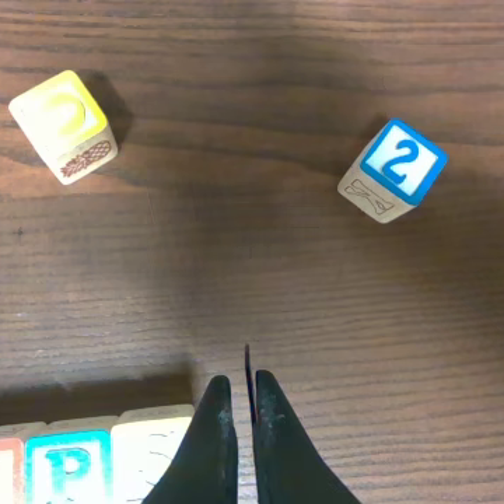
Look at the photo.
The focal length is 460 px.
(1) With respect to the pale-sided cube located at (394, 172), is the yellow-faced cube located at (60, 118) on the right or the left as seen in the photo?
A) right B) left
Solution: B)
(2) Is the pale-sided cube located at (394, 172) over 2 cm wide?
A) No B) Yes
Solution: B)
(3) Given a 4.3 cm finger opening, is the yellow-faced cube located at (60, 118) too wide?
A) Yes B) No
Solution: B)
